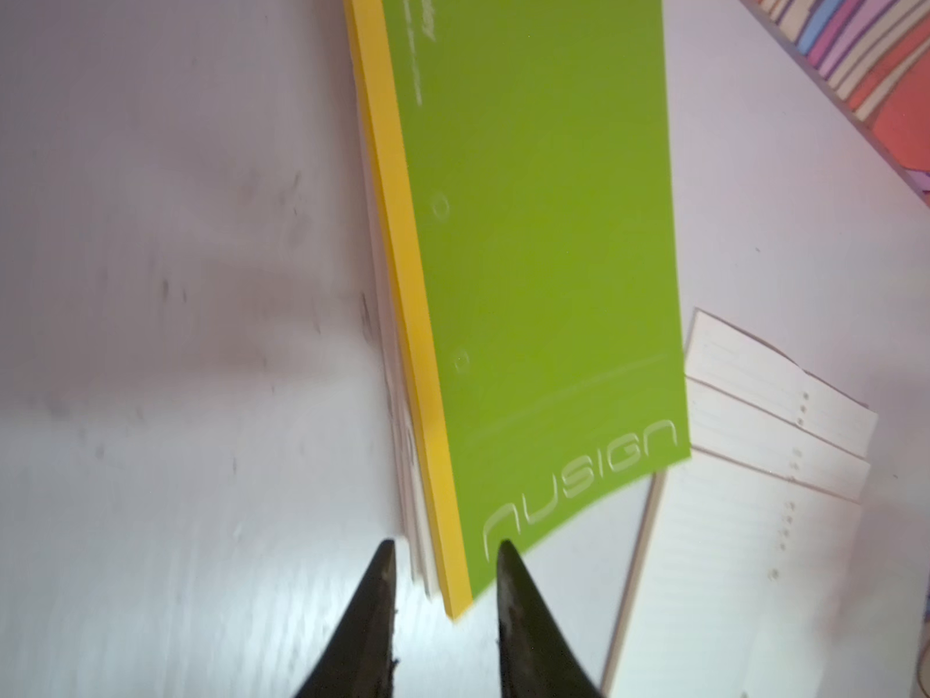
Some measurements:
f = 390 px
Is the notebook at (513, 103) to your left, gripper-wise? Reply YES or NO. NO
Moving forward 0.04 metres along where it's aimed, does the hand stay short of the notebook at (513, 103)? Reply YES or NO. YES
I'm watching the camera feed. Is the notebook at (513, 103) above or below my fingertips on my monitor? above
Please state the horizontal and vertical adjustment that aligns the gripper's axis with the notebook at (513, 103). right by 0.024 metres, then up by 0.097 metres
